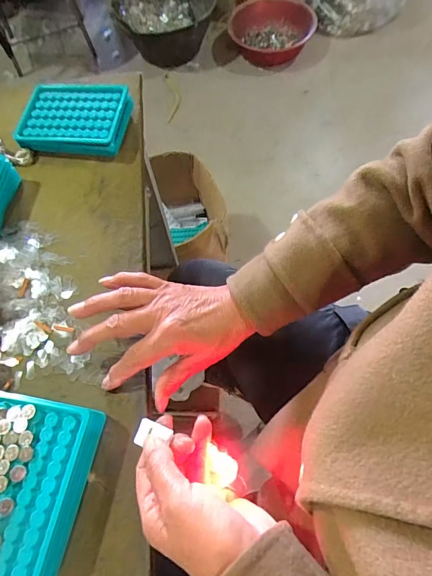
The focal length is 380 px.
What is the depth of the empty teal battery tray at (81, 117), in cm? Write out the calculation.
Opposite edges: (20, 116), (129, 122)
Real size ≈ 13.9 cm
Size in the image = √((129 − 20)² + (122 − 116)²) = 109 px
Depth = focal length × real size / size in the image = 380 × 13.9 / 109 = 48.5 cm
